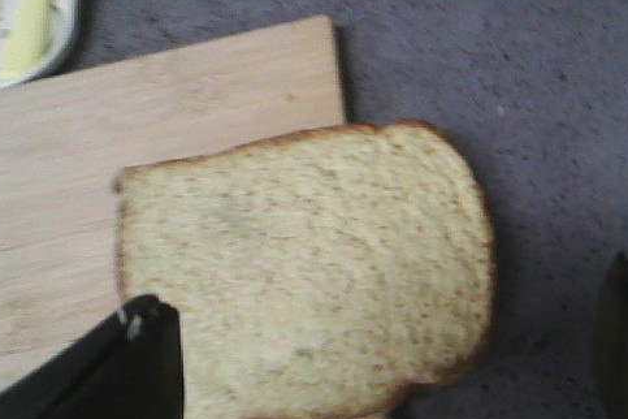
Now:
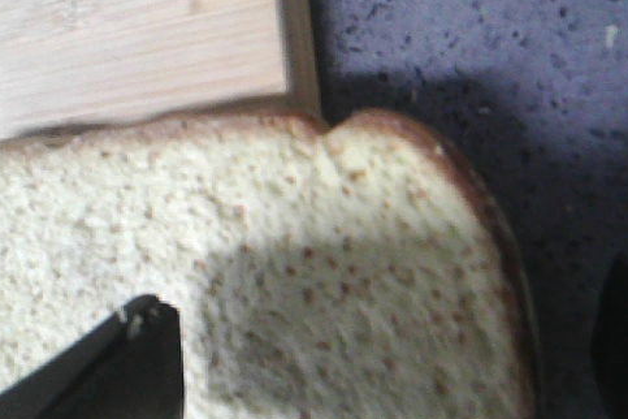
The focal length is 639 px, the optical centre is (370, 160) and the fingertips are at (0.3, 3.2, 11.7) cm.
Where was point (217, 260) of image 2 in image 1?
[319, 197]
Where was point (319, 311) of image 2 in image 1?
[381, 211]
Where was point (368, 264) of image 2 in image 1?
[406, 185]
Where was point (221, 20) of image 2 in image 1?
[306, 103]
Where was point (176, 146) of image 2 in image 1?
[297, 144]
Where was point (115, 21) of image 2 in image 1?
[235, 109]
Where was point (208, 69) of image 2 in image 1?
[299, 124]
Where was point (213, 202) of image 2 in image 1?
[318, 168]
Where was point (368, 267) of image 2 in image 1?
[406, 186]
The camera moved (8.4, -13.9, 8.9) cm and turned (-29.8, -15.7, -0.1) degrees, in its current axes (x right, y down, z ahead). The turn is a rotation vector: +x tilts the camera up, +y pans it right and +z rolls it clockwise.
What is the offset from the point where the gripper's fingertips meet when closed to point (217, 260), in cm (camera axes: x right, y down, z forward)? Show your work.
Same point in image 1: (319, 197)
Lens distortion: small
With the camera's turn undone = (319, 197) rotated by (29.8, 15.7, 0.1) degrees = (505, -163)
Parallax in y = -163 - 260 = -423 px
Pixels from centre = -163 - 160 = -323 px
Depth = (focal length * move down - pixels from centre * move ahead) / parallax = (639 * (-13.9) - (-323) * 8.9) / (-423) = (-8882.1 - (-2874.7)) / (-423) = -6007.4 / (-423) = 14.2 cm
Right of the camera = (x - centre x) * depth / focal length = (217 - 370) * 14.2 / 639 = -3.4 cm
Down from the camera = (y - centre y) * depth / focal length = (260 - 160) * 14.2 / 639 = 2.2 cm
Offset = (right, down, depth) - fingertips = (-3.4, 2.2, 14.2) - (0.3, 3.2, 11.7) = (-3.7, -1.0, 2.5) cm
Between the fingers? no
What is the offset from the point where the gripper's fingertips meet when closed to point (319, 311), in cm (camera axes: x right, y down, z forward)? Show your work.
Same point in image 1: (381, 211)
Lens distortion: small
With the camera's turn undone = (381, 211) rotated by (29.8, 15.7, 0.1) degrees = (577, -150)
Parallax in y = -150 - 311 = -461 px
Pixels from centre = -150 - 160 = -310 px
Depth = (focal length * move down - pixels from centre * move ahead) / parallax = (639 * (-13.9) - (-310) * 8.9) / (-461) = (-8882.1 - (-2759)) / (-461) = -6123.1 / (-461) = 13.3 cm
Right of the camera = (x - centre x) * depth / focal length = (319 - 370) * 13.3 / 639 = -1.1 cm
Down from the camera = (y - centre y) * depth / focal length = (311 - 160) * 13.3 / 639 = 3.1 cm
Offset = (right, down, depth) - fingertips = (-1.1, 3.1, 13.3) - (0.3, 3.2, 11.7) = (-1.4, -0.1, 1.6) cm
Between the fingers? no
